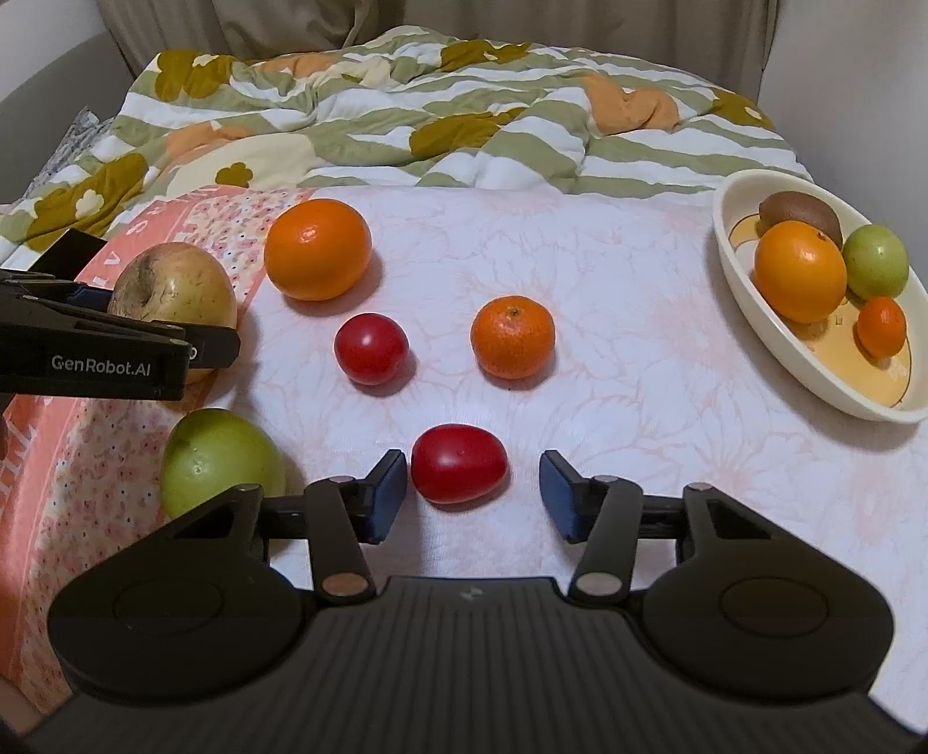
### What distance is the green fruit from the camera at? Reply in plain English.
Somewhere near 12.6 cm.

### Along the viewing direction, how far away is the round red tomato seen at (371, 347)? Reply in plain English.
17.5 cm or so.

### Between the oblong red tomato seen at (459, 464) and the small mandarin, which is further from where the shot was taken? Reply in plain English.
It's the small mandarin.

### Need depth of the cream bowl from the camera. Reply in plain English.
I'd say 18.2 cm.

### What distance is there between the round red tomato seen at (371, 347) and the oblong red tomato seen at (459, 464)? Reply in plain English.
6.2 cm or so.

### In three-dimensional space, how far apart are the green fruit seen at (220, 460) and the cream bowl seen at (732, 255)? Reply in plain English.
Roughly 23.7 cm in a straight line.

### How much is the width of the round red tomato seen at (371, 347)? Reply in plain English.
About 3.1 cm.

